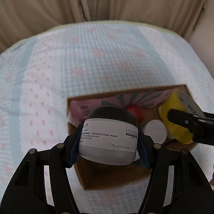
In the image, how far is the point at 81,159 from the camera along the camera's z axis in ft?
0.55

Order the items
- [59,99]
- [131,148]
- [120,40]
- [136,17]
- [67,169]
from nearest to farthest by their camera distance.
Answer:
[131,148] → [67,169] → [59,99] → [120,40] → [136,17]

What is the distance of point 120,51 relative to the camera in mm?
375

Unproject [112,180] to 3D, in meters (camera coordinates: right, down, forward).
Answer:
(0.010, 0.146, 0.160)

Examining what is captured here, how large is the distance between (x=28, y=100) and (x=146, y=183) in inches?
17.69

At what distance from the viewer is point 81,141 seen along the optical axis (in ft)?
0.29

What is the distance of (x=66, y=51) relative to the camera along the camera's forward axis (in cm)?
35.7

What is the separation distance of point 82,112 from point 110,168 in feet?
0.51

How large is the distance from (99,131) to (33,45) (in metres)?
0.63

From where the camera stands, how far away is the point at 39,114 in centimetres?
26.9

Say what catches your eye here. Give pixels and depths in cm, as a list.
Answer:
- hair mask jar [109,136]: 8.1 cm
- bed [43,73]: 31.2 cm
- cardboard box [109,179]: 17.0 cm

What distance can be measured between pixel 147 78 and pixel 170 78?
0.11 meters

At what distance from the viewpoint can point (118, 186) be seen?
13.5cm

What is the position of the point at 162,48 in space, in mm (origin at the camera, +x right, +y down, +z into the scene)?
(300, -314, 425)

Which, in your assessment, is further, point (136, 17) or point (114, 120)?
point (136, 17)

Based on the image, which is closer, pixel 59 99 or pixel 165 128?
pixel 165 128

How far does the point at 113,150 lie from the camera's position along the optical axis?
77 millimetres

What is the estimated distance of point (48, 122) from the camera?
0.27 meters
